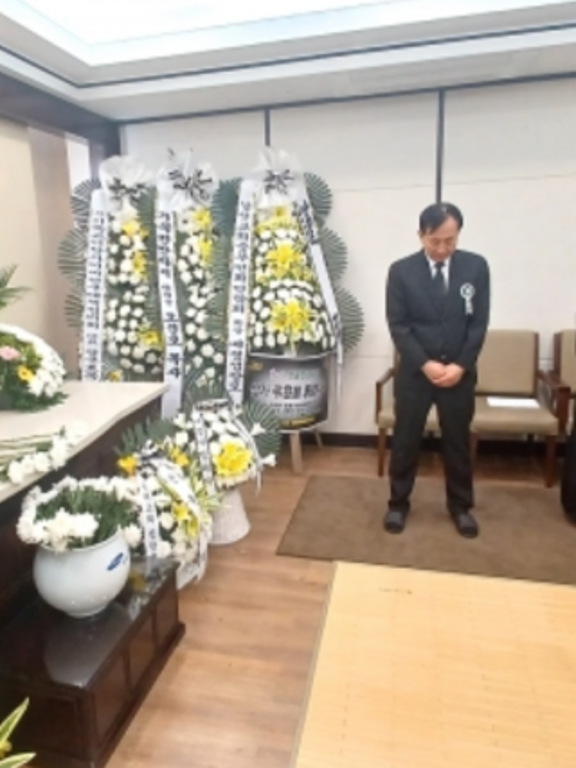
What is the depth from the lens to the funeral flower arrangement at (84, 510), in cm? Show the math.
Edge pixels: (16, 526), (138, 500)
Real size parallel to the image plane ≈ 39.1 cm
Size in the image = √((138 − 16)² + (526 − 500)²) = 125 px
Focal length ≈ 550 px
Distance from the camera = focal length × real size ÷ size in the image = 550 × 39.1 ÷ 125 = 172.0 cm
